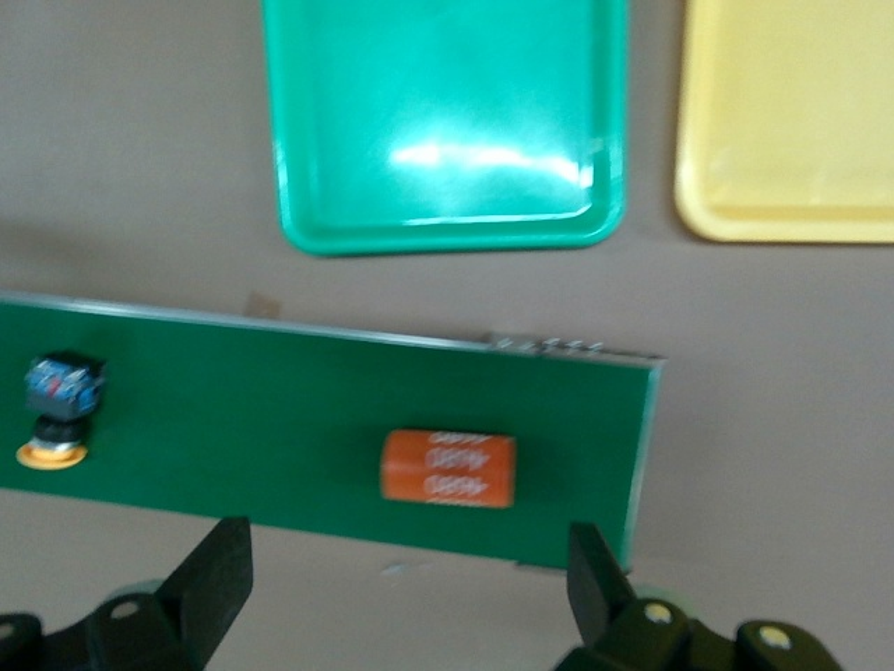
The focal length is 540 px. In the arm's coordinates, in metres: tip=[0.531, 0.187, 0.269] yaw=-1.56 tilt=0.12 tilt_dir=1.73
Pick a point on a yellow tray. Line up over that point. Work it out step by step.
Yellow tray: at (787, 150)
Going straight down, the gripper lands at: (466, 386)
Error right in the picture ≈ 0.225 m
Error up in the picture ≈ 0.159 m
Picture right, in the arm's axes = (cos(yaw), sin(yaw)) = (cos(-1.56), sin(-1.56)) = (0.011, -1.000)
Picture up, in the arm's axes = (-sin(yaw), cos(yaw)) = (1.000, 0.011)
Move = error right · picture right + error up · picture up = 0.225 · (0.011, -1.000) + 0.159 · (1.000, 0.011) = (0.161, -0.223) m
New position = tip + move = (0.531, 0.187) + (0.161, -0.223) = (0.692, -0.036) m
Length of the move = √(0.161² + (-0.223)²) = 0.275 m
Lined up already (within 0.02 m)? 0.275 ≥ 0.02, so no
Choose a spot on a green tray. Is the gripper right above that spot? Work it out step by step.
Green tray: at (442, 125)
Going straight down, the gripper lands at: (466, 386)
Error right in the picture ≈ -0.021 m
Error up in the picture ≈ 0.185 m
Picture right, in the arm's axes = (cos(yaw), sin(yaw)) = (cos(-1.56), sin(-1.56)) = (0.011, -1.000)
Picture up, in the arm's axes = (-sin(yaw), cos(yaw)) = (1.000, 0.011)
Move = error right · picture right + error up · picture up = -0.021 · (0.011, -1.000) + 0.185 · (1.000, 0.011) = (0.185, 0.023) m
New position = tip + move = (0.531, 0.187) + (0.185, 0.023) = (0.716, 0.210) m
Length of the move = √(0.185² + 0.023²) = 0.186 m
Lined up (within 0.02 m)? 0.186 ≥ 0.02, so no
